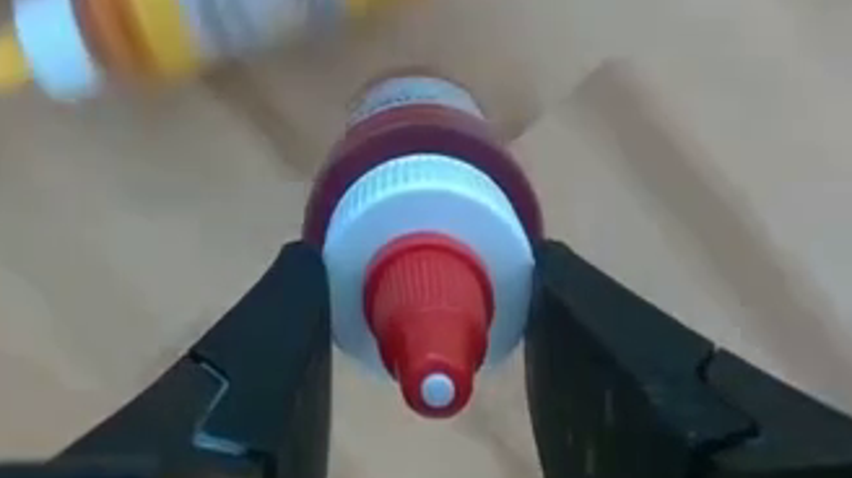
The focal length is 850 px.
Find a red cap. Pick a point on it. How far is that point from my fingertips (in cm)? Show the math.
Where the fingertips would meet: at (445, 293), depth ≈ 10.9 cm
Red cap: at (427, 276), depth ≈ 8.9 cm
Ahead = object depth − fingertip depth = 8.9 − 10.9 = -2.0 cm
Right of the fingertips ≈ -0.4 cm
Down from the fingertips ≈ -0.5 cm
Total distance = √(ahead² + right² + down²) = √((-2.0)² + (-0.4)² + (-0.5)²) = 2.1 cm
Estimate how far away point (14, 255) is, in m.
0.232
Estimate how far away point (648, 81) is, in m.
0.230
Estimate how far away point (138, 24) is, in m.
0.192
